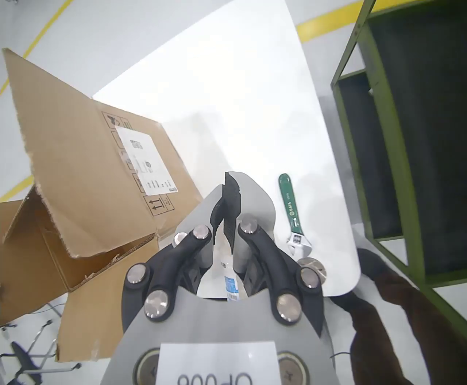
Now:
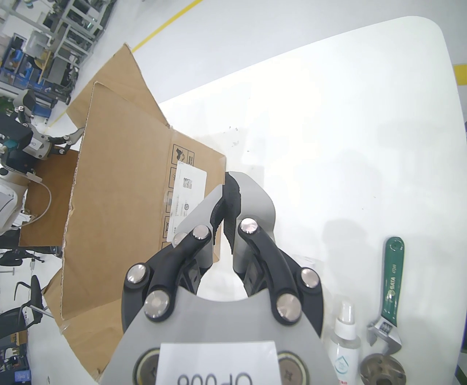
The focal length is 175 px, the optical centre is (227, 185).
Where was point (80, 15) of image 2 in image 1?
out of view
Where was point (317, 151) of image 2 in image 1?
[215, 125]
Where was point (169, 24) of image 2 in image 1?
[53, 22]
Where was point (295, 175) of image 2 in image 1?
[206, 150]
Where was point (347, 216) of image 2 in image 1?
[250, 170]
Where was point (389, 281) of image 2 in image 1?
[287, 205]
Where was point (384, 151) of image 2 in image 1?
[261, 112]
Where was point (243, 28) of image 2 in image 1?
[136, 11]
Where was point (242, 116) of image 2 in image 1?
[148, 110]
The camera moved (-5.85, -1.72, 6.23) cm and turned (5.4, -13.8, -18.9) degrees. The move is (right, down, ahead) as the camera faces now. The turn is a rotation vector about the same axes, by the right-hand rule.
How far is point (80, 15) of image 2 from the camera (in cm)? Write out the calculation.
Same point in image 1: out of view, so can't triangulate
Estimated depth ≈ 335.2 cm
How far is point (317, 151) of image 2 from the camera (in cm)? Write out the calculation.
Same point in image 1: (215, 125)
Lens distortion: small
With the camera's turn undone = (215, 125) rotated by (-5.4, 13.8, 18.9) degrees = (274, 148)
Shift in x = 274 − 317 = -43 px
Pixels from centre = 274 − 227 = 47 px
Depth = (focal length × move right − pixels from centre × move ahead) ÷ shift = (175 × (-5.85) − 47 × 6.23) ÷ (-43) = (-1023.75 − 292.81) ÷ (-43) = -1316.56 ÷ (-43) = 30.6 cm
